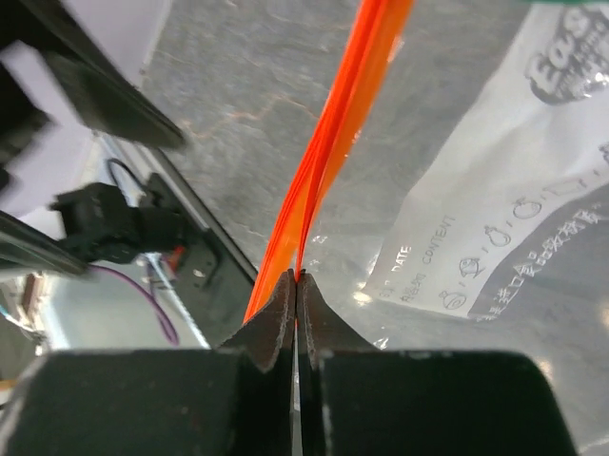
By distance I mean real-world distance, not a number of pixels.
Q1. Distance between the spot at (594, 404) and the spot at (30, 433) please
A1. 33.1 cm.

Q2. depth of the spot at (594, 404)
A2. 25.3 cm.

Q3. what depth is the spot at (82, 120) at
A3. 21.7 cm.

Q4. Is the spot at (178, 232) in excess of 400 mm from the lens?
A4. Yes.

